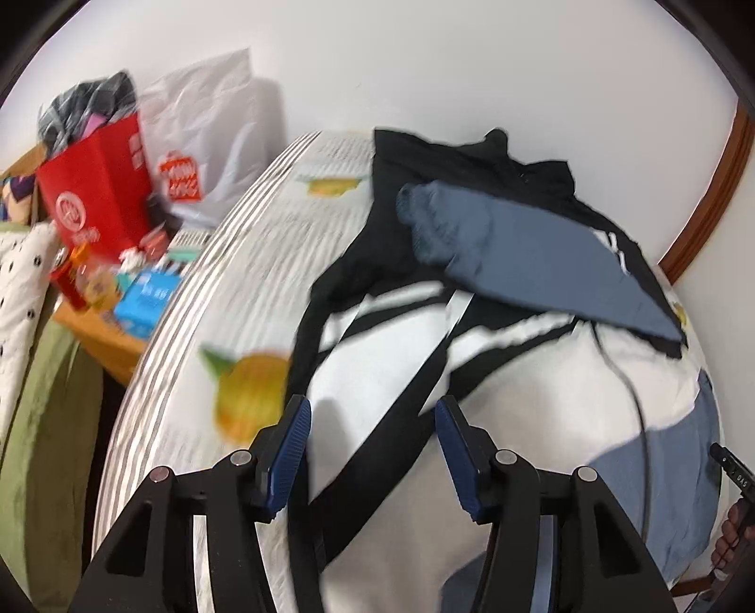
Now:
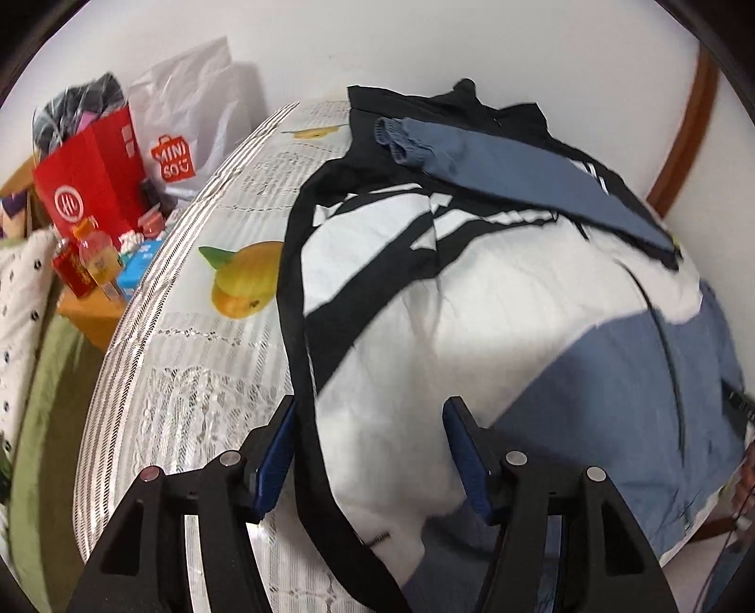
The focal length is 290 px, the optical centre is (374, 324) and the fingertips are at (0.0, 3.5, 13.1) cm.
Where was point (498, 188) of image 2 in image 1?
[520, 289]
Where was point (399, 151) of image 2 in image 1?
[422, 242]
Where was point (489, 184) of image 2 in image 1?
[511, 285]
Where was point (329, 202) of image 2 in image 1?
[342, 309]
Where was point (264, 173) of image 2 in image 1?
[272, 243]
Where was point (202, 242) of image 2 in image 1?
[202, 335]
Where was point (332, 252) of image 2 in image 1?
[342, 400]
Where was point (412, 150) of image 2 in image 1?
[436, 242]
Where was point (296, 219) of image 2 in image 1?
[305, 337]
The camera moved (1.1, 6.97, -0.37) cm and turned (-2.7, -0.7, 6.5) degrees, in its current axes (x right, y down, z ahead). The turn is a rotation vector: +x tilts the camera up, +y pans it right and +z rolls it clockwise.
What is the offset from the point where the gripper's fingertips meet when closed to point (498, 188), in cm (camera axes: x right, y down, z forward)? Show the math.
Same point in image 1: (520, 289)
Lens distortion: too large to triangulate
Depth ~ 22.3 cm
Right of the camera ~ 11.1 cm
Down from the camera ~ -12.2 cm
From the fingertips = (right, down, depth) - fingertips = (11.1, -12.2, 22.3) - (0.0, 3.5, 13.1) = (11.1, -15.7, 9.2) cm
Between the fingers? no
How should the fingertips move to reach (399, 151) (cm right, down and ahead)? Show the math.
Same point in image 1: (422, 242)
Lens distortion: too large to triangulate
Depth ~ 22.5 cm
Right of the camera ~ 2.2 cm
Down from the camera ~ -15.4 cm
From the fingertips = (right, down, depth) - fingertips = (2.2, -15.4, 22.5) - (0.0, 3.5, 13.1) = (2.2, -18.9, 9.4) cm
Between the fingers? no
